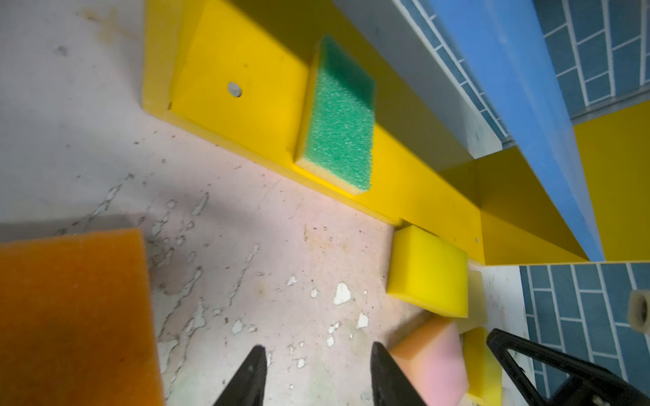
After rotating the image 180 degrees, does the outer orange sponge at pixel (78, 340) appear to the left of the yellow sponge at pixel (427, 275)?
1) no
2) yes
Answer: 1
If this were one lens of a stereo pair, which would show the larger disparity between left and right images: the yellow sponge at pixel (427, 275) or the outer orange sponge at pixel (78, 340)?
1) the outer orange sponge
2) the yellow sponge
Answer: 1
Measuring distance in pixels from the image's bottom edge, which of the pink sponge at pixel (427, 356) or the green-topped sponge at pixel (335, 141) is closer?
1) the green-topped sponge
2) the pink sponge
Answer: 2
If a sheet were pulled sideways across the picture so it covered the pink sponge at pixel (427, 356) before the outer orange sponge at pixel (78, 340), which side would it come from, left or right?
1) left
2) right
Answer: 2
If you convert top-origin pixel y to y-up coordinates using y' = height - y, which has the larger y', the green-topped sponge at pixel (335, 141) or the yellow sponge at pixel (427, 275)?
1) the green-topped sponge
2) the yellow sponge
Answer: 1
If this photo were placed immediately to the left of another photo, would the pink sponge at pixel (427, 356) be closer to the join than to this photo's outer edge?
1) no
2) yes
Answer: 2
